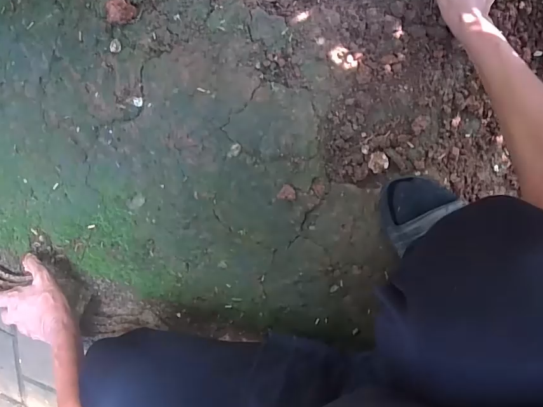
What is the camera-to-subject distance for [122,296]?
1.717 ft

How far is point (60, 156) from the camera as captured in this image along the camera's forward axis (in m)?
0.439

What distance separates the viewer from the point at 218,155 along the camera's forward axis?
17.60 inches

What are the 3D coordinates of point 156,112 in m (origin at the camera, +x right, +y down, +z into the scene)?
(-0.136, -0.102, 0.425)

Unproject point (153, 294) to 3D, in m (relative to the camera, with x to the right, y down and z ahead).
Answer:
(-0.170, 0.118, 0.519)

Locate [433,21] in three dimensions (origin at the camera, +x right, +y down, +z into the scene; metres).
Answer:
(0.191, -0.241, 0.434)

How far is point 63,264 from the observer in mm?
503

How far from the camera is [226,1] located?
42.9 centimetres

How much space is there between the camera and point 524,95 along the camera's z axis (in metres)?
0.285

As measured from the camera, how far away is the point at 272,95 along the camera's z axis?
44.8 centimetres

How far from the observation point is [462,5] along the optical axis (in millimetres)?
346

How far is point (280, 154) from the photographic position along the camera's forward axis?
1.502 ft

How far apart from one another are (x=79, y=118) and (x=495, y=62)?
45.8 cm
